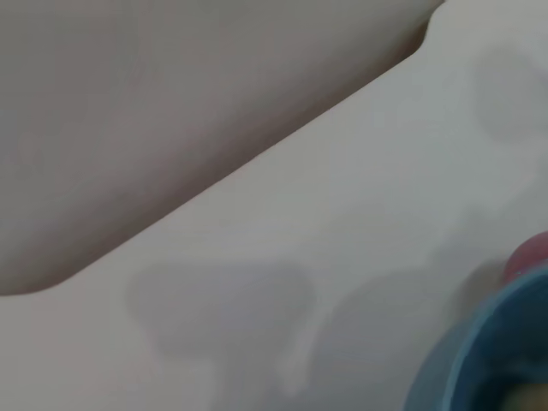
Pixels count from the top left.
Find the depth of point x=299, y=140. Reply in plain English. 37.6 cm.
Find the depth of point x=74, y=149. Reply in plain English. 29.0 cm.
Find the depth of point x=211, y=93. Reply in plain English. 33.4 cm.
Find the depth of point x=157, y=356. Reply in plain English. 29.9 cm.
